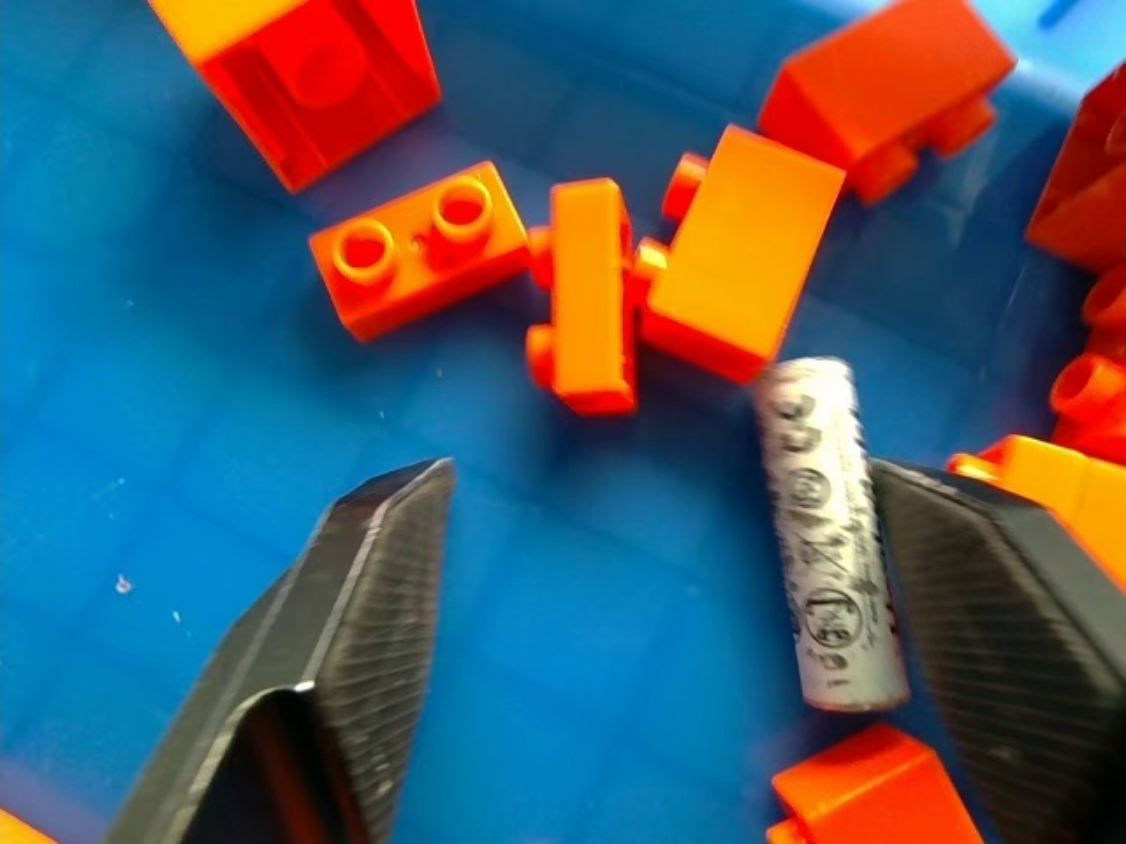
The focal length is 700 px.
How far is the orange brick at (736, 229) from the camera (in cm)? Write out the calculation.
True size ≈ 3.5 cm
Edges: (683, 358), (773, 144)
Size in the image = sqrt((773 - 683)^2 + (358 - 144)^2) = 232 px
Depth = focal length * true size / size in the image = 700 * 3.5 / 232 = 10.6 cm
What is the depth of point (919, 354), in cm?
11.7
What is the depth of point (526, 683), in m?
0.106
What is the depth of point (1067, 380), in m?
0.111
